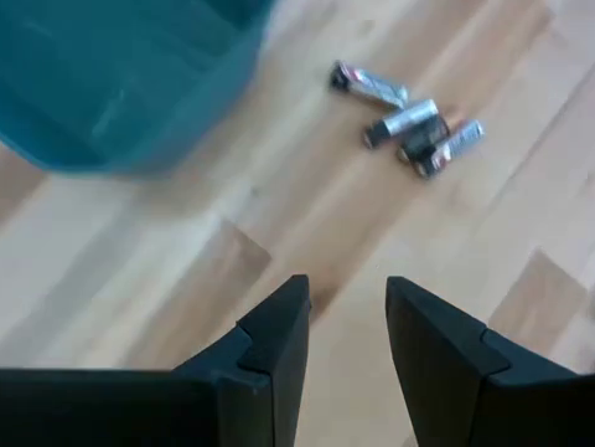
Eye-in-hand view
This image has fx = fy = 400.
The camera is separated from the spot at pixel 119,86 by 9.5 in.
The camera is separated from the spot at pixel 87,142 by 9.3 in.
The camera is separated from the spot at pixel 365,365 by 9.5 in.
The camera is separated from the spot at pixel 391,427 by 9.4 in.
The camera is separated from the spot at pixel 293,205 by 9.7 in.
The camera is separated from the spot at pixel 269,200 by 9.7 in.
